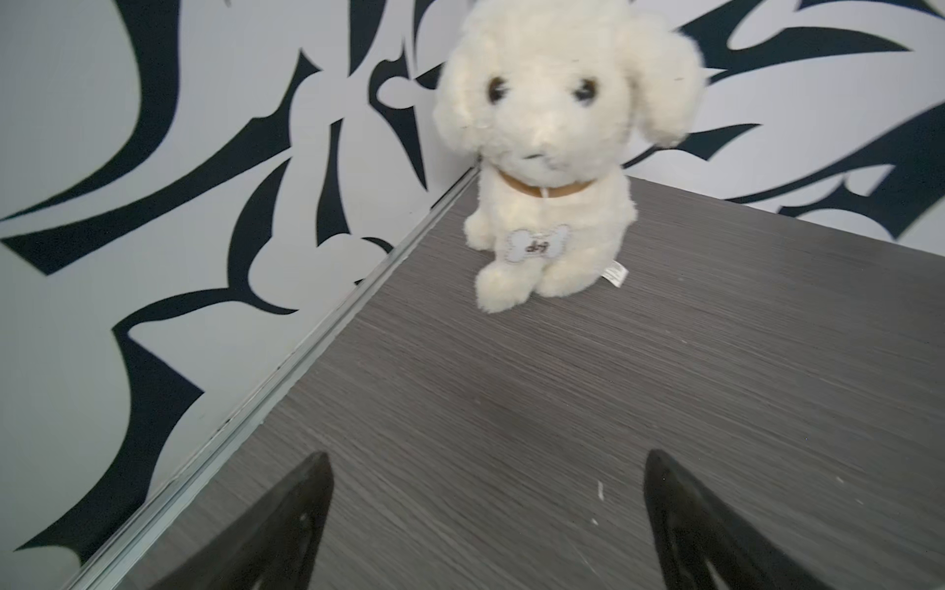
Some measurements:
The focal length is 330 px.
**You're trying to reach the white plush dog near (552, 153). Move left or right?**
Right, that's it.

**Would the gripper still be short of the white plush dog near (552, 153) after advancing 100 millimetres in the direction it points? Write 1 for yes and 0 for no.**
1

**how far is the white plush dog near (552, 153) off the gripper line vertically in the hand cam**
Target offset 65 millimetres up.

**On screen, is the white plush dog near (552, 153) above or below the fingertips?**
In the picture, the white plush dog near (552, 153) is above the fingertips.

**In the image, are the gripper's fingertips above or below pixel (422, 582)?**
In the image, the gripper's fingertips are above pixel (422, 582).

